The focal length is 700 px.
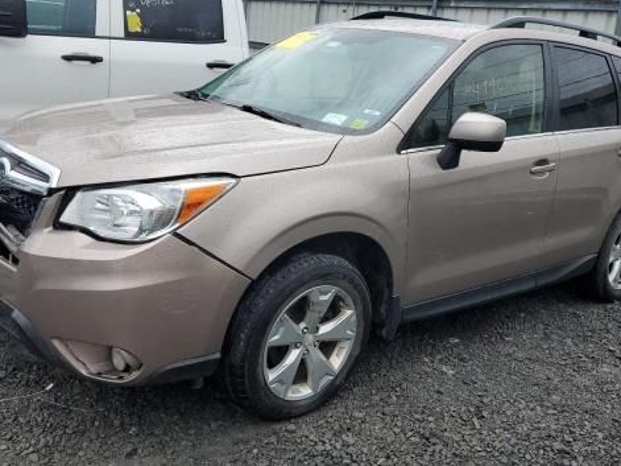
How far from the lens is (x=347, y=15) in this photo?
37.6ft

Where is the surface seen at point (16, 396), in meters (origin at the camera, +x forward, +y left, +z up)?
(3.09, 1.27, -0.71)

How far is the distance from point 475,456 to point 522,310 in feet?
6.01

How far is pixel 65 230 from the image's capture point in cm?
261

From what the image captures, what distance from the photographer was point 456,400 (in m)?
3.38

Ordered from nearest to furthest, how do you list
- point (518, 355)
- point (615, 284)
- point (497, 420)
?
point (497, 420) < point (518, 355) < point (615, 284)

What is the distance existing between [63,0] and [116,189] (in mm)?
3646

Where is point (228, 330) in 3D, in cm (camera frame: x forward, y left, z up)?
(277, 32, -38)

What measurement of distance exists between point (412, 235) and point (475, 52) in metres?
1.05

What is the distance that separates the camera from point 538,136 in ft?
12.7

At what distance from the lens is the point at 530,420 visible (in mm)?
3265

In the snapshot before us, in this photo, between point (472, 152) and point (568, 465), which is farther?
point (472, 152)

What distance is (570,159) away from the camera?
3989mm

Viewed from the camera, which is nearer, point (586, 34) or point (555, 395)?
point (555, 395)

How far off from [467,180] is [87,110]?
196cm

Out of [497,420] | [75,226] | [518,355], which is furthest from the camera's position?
[518,355]

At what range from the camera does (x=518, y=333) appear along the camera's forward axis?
4232 millimetres

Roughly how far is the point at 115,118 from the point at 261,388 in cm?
148

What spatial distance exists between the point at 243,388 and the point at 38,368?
43.4 inches

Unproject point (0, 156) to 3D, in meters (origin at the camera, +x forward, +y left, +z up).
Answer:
(3.04, 1.33, 0.33)

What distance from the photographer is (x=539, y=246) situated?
397 centimetres

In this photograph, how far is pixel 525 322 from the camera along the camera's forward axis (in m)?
4.40

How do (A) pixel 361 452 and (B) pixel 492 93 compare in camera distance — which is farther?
(B) pixel 492 93
